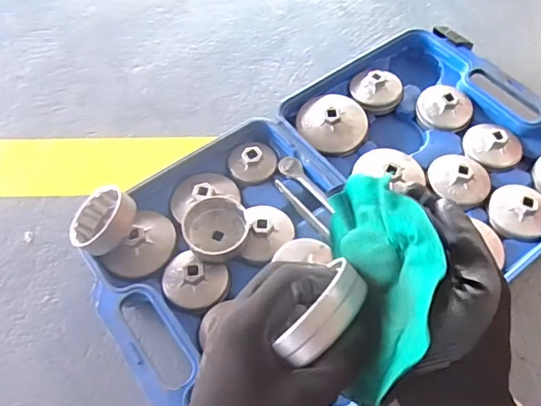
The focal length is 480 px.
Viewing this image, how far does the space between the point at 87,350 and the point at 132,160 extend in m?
0.27

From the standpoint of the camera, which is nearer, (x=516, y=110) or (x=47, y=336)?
(x=47, y=336)

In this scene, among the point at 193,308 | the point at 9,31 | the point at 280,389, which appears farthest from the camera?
the point at 9,31

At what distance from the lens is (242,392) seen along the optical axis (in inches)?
11.01

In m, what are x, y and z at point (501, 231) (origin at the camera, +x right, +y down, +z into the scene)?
(0.291, 0.035, 0.605)

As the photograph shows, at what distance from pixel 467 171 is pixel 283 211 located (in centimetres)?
24.3

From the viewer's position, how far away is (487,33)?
2.752 feet

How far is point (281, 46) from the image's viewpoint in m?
0.83

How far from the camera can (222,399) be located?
28.4 centimetres

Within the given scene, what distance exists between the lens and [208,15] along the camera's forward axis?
0.87 metres

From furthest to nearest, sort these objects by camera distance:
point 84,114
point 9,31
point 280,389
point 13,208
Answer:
1. point 9,31
2. point 84,114
3. point 13,208
4. point 280,389

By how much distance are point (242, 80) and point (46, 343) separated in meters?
0.48

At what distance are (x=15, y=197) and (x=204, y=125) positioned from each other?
0.937 ft

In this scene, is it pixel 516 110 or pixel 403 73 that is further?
pixel 403 73

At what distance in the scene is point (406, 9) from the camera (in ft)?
2.88

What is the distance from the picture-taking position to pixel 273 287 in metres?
0.30

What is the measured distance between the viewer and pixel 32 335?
56.7cm

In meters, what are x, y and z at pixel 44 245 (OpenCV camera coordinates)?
(-0.296, 0.055, 0.627)

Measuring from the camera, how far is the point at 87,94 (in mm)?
780

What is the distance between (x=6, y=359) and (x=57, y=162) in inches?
10.75

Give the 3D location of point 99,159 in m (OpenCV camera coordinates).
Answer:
(-0.246, -0.062, 0.690)

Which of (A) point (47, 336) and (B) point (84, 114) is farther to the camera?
(B) point (84, 114)

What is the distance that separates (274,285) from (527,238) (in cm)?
43.4
